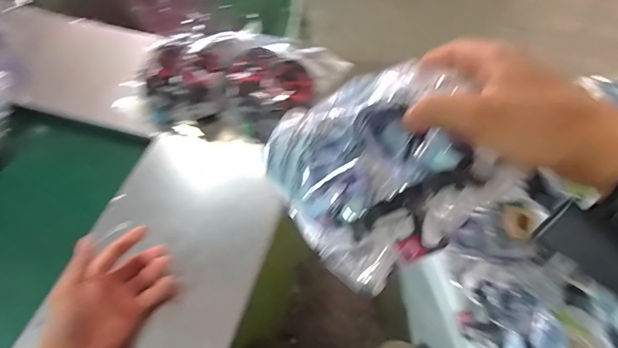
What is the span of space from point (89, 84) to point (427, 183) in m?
0.998

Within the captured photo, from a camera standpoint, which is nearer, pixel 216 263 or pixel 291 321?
pixel 216 263

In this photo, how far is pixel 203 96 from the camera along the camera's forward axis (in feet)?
2.214

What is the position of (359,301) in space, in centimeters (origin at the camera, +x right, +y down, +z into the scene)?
(14.9, 37.7, 121.8)

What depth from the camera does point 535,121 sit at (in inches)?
8.86

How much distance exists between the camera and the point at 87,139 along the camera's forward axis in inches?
27.61

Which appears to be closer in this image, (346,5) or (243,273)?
(243,273)

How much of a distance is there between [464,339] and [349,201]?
0.382m

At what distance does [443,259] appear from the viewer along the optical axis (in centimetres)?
62.3

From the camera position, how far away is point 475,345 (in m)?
0.538

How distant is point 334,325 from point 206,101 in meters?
0.806

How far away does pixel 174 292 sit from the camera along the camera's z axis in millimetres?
525

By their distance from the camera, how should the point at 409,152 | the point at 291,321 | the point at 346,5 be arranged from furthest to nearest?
the point at 346,5 > the point at 291,321 > the point at 409,152

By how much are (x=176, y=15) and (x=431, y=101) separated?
1.236 metres

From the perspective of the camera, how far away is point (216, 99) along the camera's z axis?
0.690 meters

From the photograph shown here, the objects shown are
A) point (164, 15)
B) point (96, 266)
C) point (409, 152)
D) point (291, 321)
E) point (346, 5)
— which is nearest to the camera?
point (409, 152)

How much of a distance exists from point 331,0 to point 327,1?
4.3 cm

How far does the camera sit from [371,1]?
239.8 centimetres

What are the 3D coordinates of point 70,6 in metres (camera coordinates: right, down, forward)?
(-0.680, -0.478, 1.176)

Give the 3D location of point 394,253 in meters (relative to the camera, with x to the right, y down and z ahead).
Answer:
(0.062, 0.058, 0.302)

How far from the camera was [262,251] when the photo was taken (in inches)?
22.12

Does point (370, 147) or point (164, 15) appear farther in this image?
point (164, 15)

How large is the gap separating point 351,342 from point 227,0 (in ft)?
3.398
